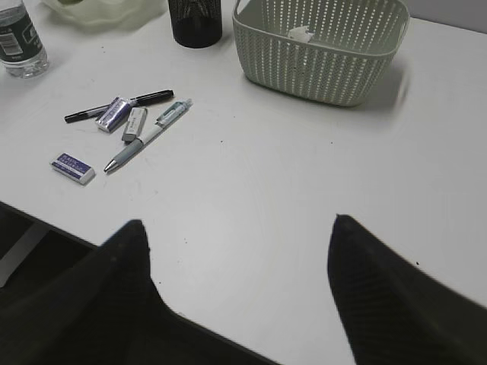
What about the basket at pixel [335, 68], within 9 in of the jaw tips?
No.

